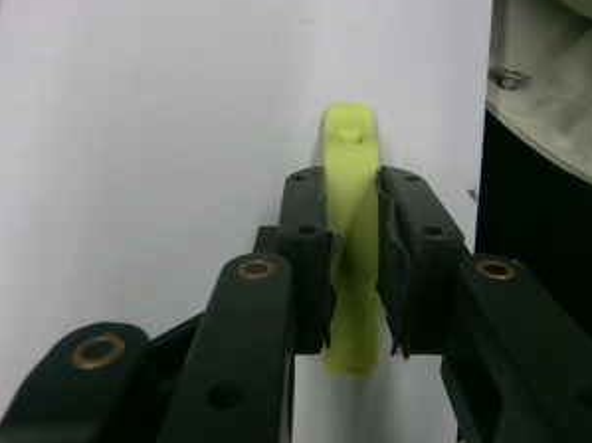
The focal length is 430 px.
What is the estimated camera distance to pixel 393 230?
8.5 cm

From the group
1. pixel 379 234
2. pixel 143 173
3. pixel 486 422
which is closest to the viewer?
pixel 486 422

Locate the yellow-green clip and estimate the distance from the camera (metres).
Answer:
[353, 230], 0.095 metres

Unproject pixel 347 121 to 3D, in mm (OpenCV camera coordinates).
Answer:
(13, -24, 104)

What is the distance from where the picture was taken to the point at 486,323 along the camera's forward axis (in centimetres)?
6.0

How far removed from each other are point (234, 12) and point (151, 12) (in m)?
0.023

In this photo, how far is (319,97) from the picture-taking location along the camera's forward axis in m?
0.118

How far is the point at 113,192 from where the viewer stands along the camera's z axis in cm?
11.4

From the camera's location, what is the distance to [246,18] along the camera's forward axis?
4.80 inches

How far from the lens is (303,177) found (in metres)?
0.097

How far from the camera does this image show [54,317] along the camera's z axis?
0.356 feet

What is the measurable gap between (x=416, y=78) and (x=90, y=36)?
0.299ft

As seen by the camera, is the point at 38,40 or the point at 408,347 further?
the point at 38,40

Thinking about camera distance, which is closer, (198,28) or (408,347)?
(408,347)

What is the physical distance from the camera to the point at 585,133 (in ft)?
0.525

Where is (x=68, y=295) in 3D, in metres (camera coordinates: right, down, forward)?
(-0.056, 0.018, 0.109)

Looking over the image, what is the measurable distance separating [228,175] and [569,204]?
0.417 ft
